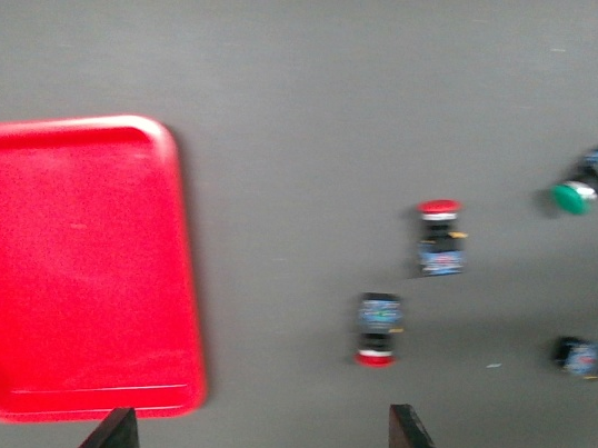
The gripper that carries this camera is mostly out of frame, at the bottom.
the red buttons seen at (379, 329) L/R of the fingertips ... right
the red tray seen at (67, 268) L/R of the fingertips ... left
wrist cam up-down from the gripper's centerline to the red tray seen at (67, 268) ... 38 millimeters up
the red buttons seen at (379, 329) depth from viewpoint ... 468 millimeters
approach-axis distance from the fingertips to the red tray seen at (67, 268) ... 322 millimeters
